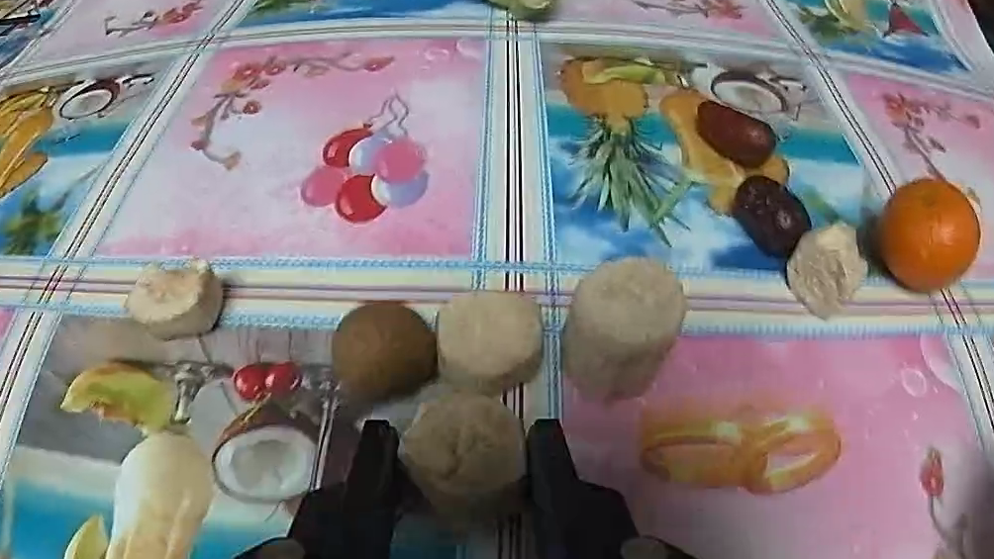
In this photo, the way the brown fruit seen at column 382, row 345 must go, left or right, to reach the orange seen at column 927, row 238 is right.
The answer for where the brown fruit seen at column 382, row 345 is vertically in the image relative to the orange seen at column 927, row 238 is down.
